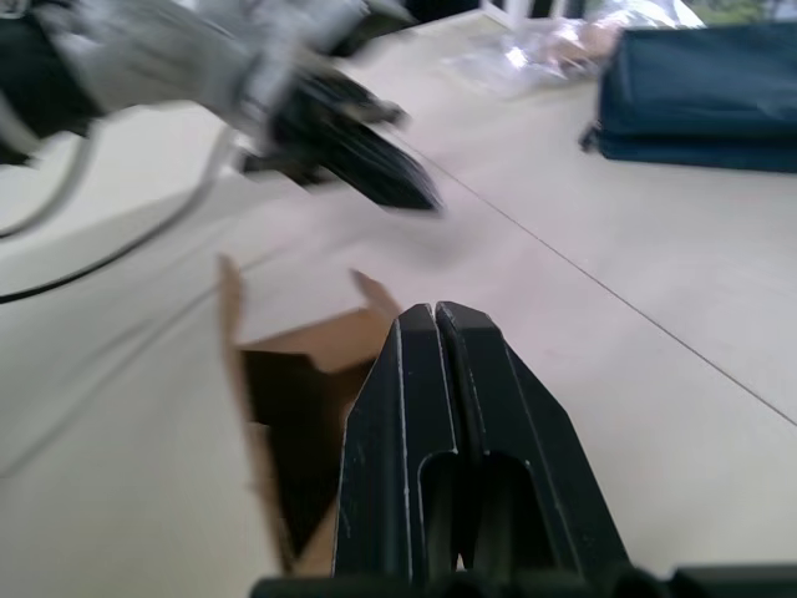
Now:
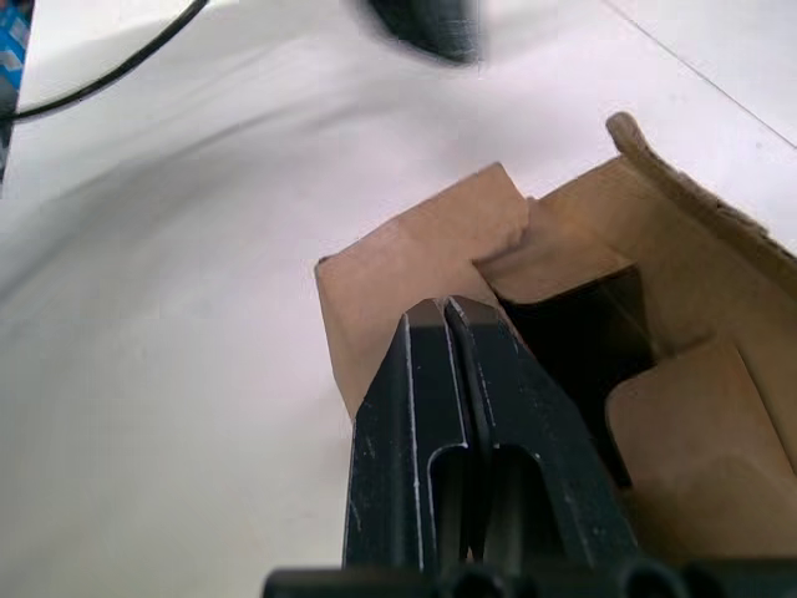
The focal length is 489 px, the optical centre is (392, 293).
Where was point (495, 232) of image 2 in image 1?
[320, 337]
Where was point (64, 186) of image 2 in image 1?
[29, 348]
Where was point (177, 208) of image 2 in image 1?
[123, 352]
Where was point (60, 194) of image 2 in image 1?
[26, 355]
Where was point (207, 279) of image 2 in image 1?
[149, 401]
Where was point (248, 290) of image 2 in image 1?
[180, 405]
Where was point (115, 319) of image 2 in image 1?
[77, 442]
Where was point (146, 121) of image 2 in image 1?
[95, 289]
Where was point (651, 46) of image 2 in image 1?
[466, 191]
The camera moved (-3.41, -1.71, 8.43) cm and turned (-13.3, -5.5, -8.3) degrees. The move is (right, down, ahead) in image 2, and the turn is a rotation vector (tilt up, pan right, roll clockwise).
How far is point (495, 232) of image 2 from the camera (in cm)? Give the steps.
Match in image 1: (320, 337)
Lens distortion: small
With the camera's turn undone = (320, 337) rotated by (13.3, 5.5, 8.3) degrees = (370, 216)
Parallax in x = 370 − 495 = -125 px
Pixels from centre = 370 − 392 = -22 px
Depth = (focal length × move right − pixels from centre × move ahead) ÷ parallax = (489 × (-3.41) − (-22) × 8.43) ÷ (-125) = (-1667.49 − (-185.46)) ÷ (-125) = -1482.03 ÷ (-125) = 11.9 cm
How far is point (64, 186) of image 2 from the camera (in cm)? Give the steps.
Match in image 1: (29, 348)
Lens distortion: small
With the camera's turn undone = (29, 348) rotated by (13.3, 5.5, 8.3) degrees = (97, 187)
Parallax in x = 97 − 64 = 33 px
Pixels from centre = 97 − 392 = -295 px
Depth = (focal length × move right − pixels from centre × move ahead) ÷ parallax = (489 × (-3.41) − (-295) × 8.43) ÷ 33 = (-1667.49 − (-2486.85)) ÷ 33 = 819.36 ÷ 33 = 24.8 cm
